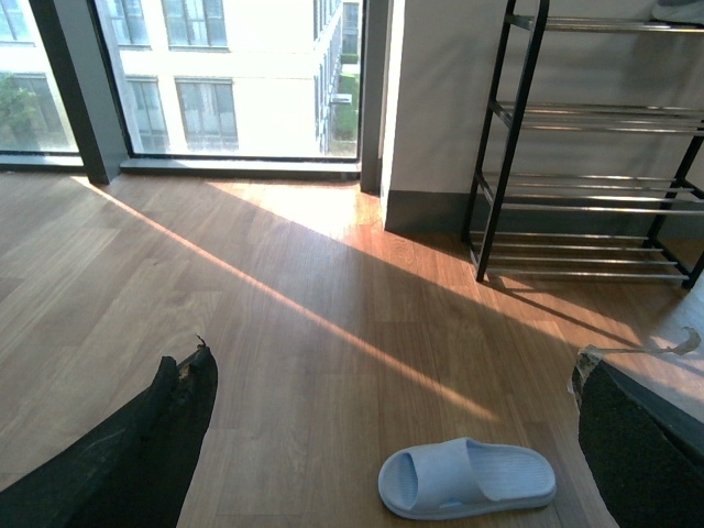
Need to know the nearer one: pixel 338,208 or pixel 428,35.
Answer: pixel 428,35
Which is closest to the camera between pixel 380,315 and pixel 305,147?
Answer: pixel 380,315
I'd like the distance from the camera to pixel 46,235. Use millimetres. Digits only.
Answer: 1152
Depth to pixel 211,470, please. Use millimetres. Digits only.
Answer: 608
